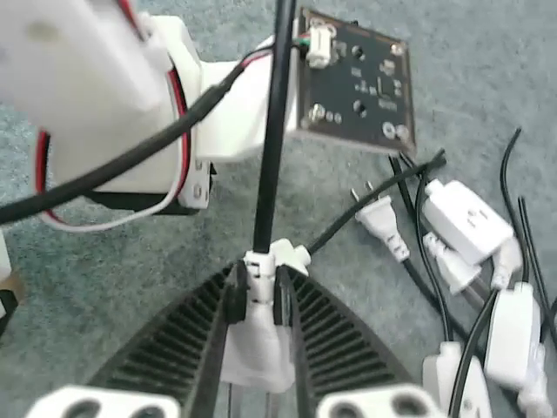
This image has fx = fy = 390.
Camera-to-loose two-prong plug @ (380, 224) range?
24.8 cm
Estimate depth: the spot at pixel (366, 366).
8.6 cm
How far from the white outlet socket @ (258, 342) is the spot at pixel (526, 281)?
20.3 cm
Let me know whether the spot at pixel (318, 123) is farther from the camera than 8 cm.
yes
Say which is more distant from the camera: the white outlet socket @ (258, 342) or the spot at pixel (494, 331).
the spot at pixel (494, 331)
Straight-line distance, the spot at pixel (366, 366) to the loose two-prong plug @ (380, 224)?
16.9 cm
